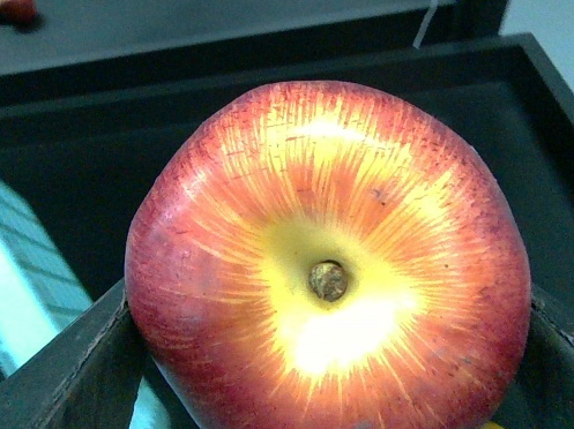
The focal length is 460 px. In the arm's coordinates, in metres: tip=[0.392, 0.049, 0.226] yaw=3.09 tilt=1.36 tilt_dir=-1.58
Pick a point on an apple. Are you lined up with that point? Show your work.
Apple: pixel (328, 273)
Going straight down, the gripper lands at: (322, 285)
Gap right in the picture ≈ 0.003 m
Gap up in the picture ≈ -0.015 m (measured parallel to the ground, though from here the point appears above the landing spot)
Picture right, in the arm's axes = (cos(yaw), sin(yaw)) = (cos(3.09), sin(3.09)) = (-0.999, 0.052)
Picture up, in the arm's axes = (-sin(yaw), cos(yaw)) = (-0.052, -0.999)
Move = gap right × picture right + gap up × picture up = 0.003 × (-0.999, 0.052) + (-0.015) × (-0.052, -0.999) = (-0.002, 0.015) m
Target = tip + move = (0.392, 0.049) + (-0.002, 0.015) = (0.390, 0.064) m
Length of the move = √((-0.002)² + 0.015²) = 0.015 m
Lined up (within 0.02 m)? 0.015 < 0.02, so yes
